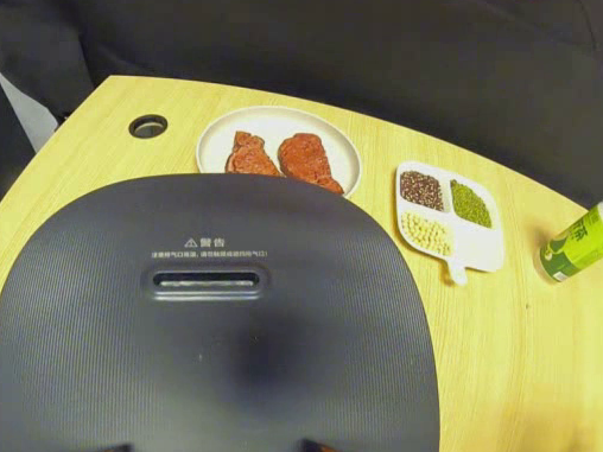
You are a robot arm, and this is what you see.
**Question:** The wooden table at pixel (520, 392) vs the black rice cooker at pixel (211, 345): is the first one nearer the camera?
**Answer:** no

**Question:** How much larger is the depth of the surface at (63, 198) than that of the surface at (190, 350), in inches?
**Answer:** 10.2 in

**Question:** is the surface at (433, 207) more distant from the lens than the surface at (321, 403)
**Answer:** yes

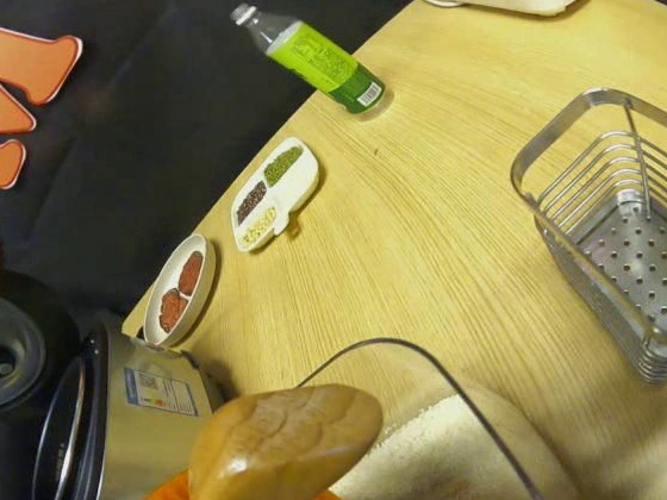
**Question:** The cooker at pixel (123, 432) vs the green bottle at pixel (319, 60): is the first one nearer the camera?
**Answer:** yes

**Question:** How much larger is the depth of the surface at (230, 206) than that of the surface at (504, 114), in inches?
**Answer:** 13.2 in

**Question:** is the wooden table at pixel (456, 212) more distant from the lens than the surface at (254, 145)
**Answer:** no

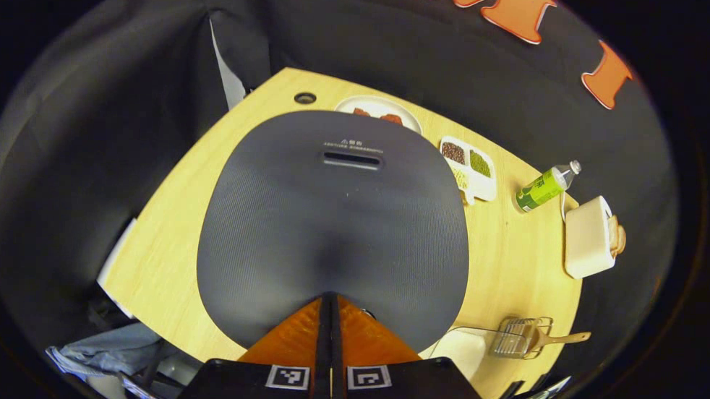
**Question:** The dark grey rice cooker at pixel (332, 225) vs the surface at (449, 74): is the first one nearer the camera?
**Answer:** yes

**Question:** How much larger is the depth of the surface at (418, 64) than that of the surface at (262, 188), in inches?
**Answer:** 13.0 in

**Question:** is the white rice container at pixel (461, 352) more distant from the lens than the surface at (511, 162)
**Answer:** no

